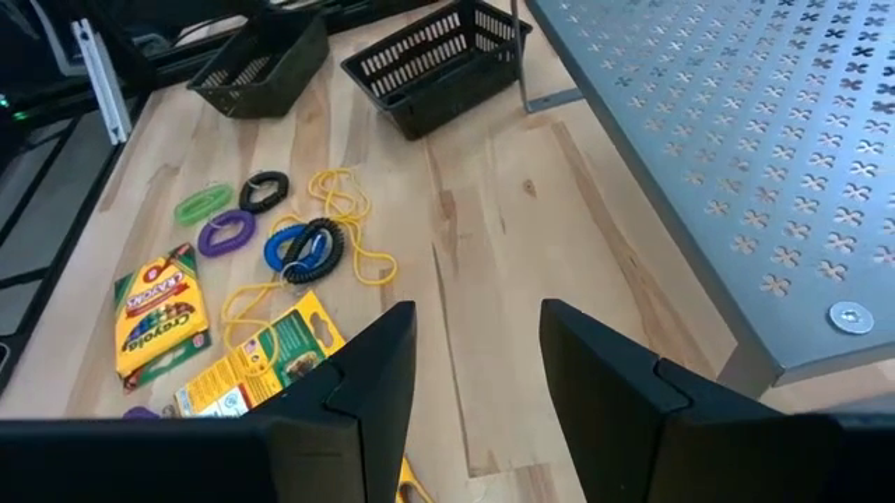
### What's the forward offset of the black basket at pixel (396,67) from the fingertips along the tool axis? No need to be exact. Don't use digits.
forty centimetres

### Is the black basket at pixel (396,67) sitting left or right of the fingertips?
left

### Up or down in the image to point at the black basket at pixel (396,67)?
up

